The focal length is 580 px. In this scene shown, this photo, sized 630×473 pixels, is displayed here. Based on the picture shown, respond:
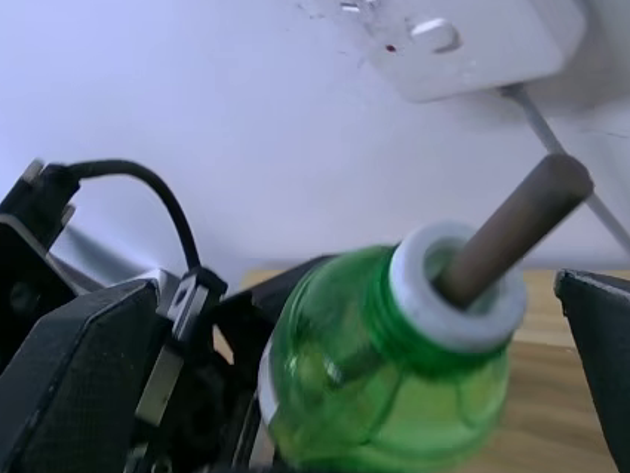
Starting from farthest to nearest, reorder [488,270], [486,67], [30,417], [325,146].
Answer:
1. [325,146]
2. [486,67]
3. [488,270]
4. [30,417]

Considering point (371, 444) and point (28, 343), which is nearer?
point (28, 343)

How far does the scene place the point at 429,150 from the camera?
34.1 centimetres

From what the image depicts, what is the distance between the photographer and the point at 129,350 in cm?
8.9

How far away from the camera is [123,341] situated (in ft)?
0.285

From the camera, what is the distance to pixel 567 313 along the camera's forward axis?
10.1cm

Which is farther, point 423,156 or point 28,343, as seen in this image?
point 423,156

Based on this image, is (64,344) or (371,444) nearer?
(64,344)

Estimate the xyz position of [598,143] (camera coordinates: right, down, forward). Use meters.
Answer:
(0.134, -0.044, 0.274)

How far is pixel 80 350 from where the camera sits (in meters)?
0.073

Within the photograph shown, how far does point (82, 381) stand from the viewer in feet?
0.234

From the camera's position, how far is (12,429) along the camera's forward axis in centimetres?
6.1

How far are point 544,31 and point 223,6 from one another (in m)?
0.173

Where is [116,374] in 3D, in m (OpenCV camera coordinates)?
(-0.028, 0.020, 0.082)

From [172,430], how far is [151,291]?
0.064 meters

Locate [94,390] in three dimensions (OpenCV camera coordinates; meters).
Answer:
(-0.029, 0.020, 0.074)

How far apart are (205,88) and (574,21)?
0.244 meters

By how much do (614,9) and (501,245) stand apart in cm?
17.6

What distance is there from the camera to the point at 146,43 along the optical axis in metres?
0.367

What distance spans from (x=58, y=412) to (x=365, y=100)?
0.286 m

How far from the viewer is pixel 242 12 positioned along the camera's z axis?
1.000 ft

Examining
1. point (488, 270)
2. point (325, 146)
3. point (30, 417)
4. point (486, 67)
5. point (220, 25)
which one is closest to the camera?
point (30, 417)
